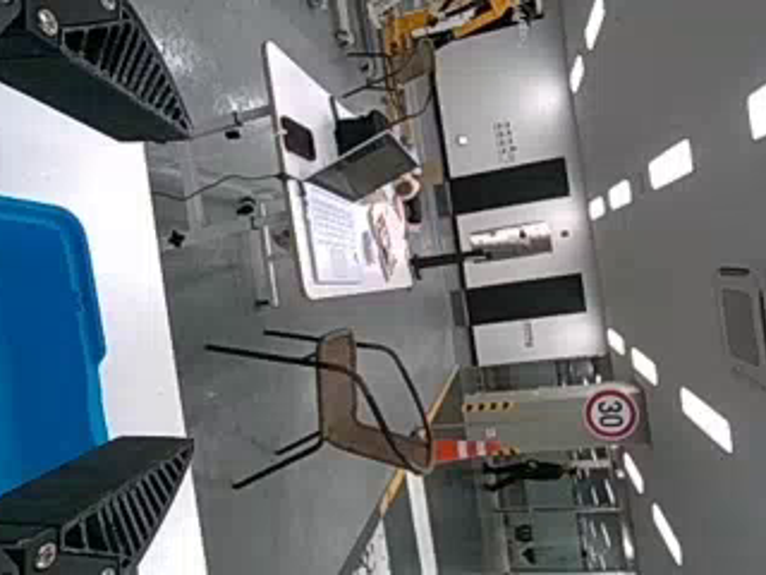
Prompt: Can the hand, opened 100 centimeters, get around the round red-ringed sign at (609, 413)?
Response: yes

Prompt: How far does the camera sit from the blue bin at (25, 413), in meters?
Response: 0.402

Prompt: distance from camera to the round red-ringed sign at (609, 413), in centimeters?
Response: 452.5

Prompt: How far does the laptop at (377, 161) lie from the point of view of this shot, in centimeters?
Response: 130.3

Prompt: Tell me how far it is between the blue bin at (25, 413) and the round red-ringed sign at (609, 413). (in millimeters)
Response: 4805

